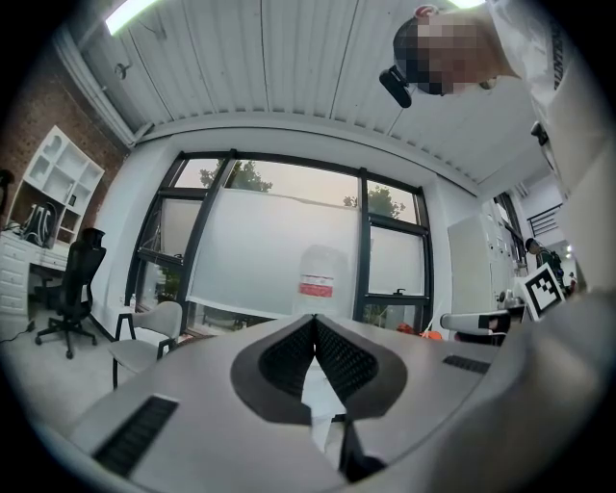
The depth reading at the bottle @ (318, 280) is 0.7 metres.
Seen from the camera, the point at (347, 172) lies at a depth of 1.6 metres.
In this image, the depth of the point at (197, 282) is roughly 1.1 metres.
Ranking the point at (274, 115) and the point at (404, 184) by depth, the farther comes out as the point at (404, 184).
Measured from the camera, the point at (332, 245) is 1.4 metres away.
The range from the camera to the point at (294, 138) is 1.4 metres.
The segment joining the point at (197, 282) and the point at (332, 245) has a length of 1.4 metres.
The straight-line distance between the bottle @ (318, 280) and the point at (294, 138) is 1.5 metres.
